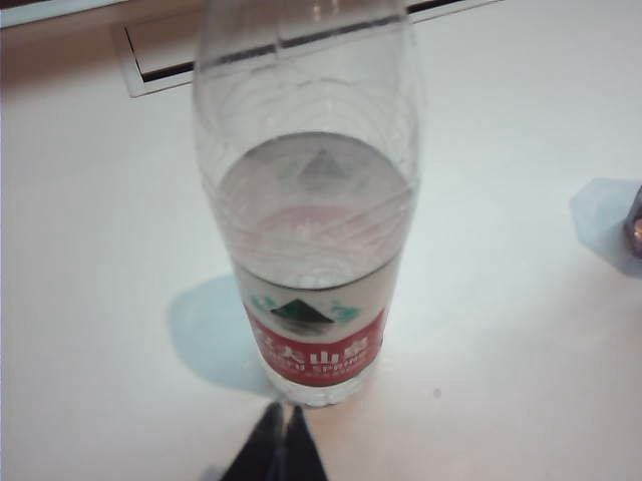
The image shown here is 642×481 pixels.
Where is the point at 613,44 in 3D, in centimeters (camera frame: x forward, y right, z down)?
(41.8, 26.0, -18.1)

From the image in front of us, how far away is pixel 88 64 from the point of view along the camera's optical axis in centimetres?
41.0

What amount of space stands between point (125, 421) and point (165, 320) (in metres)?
0.057

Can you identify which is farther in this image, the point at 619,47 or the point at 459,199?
the point at 619,47

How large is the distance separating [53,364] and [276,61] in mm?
296

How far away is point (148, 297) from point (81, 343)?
43mm

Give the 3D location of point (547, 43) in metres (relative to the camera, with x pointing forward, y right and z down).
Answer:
(0.420, 0.200, -0.182)

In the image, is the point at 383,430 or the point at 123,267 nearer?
the point at 383,430

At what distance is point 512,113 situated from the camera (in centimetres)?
36.5

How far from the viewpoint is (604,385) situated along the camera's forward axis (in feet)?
0.792

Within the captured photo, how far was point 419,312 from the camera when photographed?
0.876 feet

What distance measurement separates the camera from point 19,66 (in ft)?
1.344

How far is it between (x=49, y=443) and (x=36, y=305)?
85 millimetres

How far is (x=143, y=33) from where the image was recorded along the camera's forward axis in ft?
1.433

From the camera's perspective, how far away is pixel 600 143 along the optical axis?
34.5 centimetres

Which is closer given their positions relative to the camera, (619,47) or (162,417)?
(162,417)

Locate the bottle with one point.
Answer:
(312, 230)

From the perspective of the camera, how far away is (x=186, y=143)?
35.1cm
